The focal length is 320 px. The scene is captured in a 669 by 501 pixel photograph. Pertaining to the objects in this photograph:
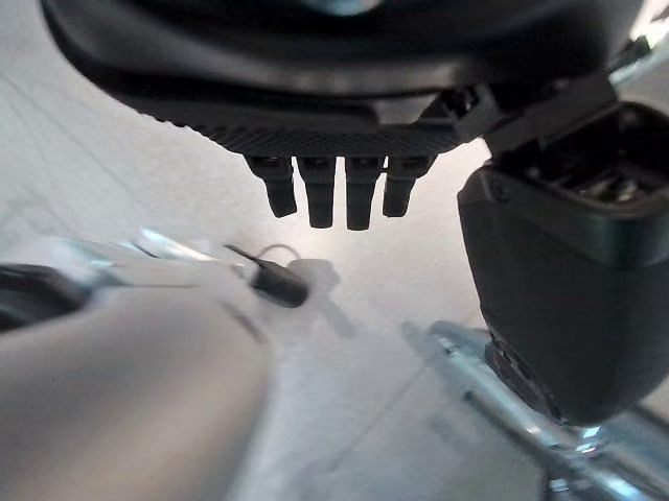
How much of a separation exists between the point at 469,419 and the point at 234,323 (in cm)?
56.9

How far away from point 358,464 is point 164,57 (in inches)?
26.62

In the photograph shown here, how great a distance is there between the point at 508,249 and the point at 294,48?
0.166 ft

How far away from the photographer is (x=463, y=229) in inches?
2.82

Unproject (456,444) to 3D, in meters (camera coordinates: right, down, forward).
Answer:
(0.204, 0.356, 0.597)

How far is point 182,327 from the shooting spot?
17.3 cm

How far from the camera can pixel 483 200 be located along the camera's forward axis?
6.2cm

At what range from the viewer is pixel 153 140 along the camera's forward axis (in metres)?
0.585

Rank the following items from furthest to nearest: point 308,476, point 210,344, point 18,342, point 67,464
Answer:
point 308,476 → point 210,344 → point 18,342 → point 67,464

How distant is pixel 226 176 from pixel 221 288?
414 millimetres

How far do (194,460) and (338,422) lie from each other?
507 mm

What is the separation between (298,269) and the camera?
571 mm

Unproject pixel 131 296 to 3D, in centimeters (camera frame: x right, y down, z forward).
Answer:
(-12.3, 2.2, 17.6)

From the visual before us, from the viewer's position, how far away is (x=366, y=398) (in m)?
0.587

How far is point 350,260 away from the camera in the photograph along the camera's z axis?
57.7 cm

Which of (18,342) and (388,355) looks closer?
(18,342)

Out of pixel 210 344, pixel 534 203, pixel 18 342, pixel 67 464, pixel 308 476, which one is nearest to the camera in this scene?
pixel 534 203

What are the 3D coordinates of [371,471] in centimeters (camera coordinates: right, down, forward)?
(4.1, 39.7, 58.1)

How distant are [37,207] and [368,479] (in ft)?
2.624

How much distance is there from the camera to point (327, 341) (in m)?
0.581

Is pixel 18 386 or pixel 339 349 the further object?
pixel 339 349

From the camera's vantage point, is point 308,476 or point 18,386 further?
point 308,476

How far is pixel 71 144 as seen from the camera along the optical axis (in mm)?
582
